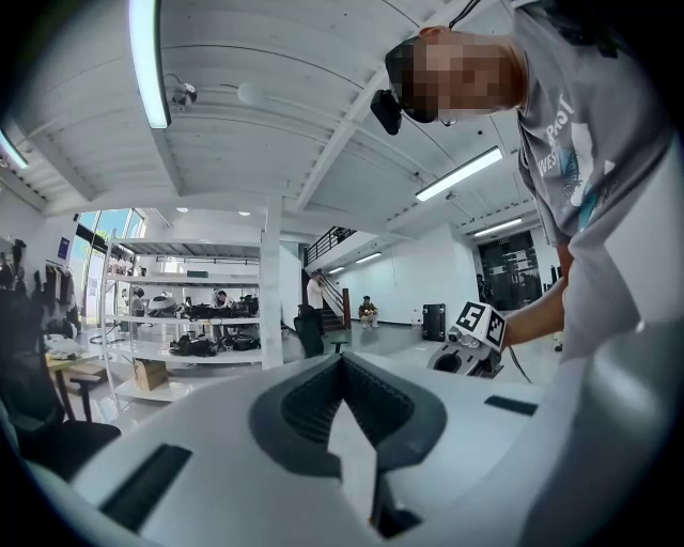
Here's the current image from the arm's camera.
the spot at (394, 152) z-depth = 6.3 ft
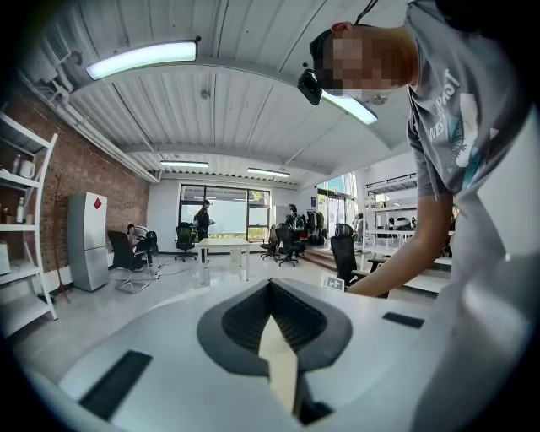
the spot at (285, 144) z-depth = 9.4 ft
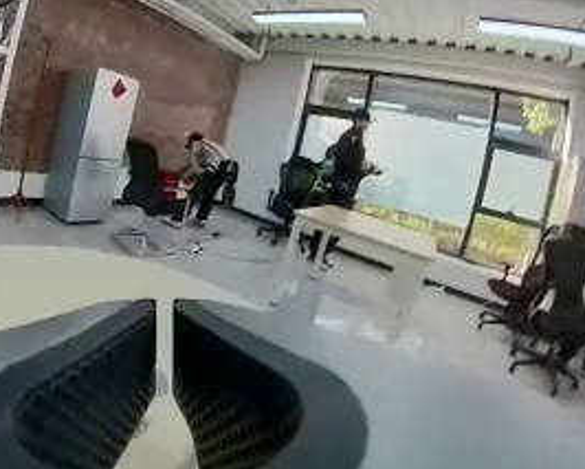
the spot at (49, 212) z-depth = 9.8 ft
